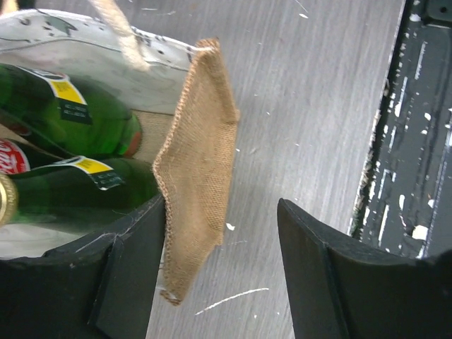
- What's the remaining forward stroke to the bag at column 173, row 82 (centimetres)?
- about 8.6 centimetres
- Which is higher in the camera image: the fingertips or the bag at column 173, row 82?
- the bag at column 173, row 82
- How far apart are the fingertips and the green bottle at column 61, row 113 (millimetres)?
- about 127 millimetres
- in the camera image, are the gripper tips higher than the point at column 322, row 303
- yes
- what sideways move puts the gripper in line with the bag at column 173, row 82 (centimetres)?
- left: 3.5 centimetres
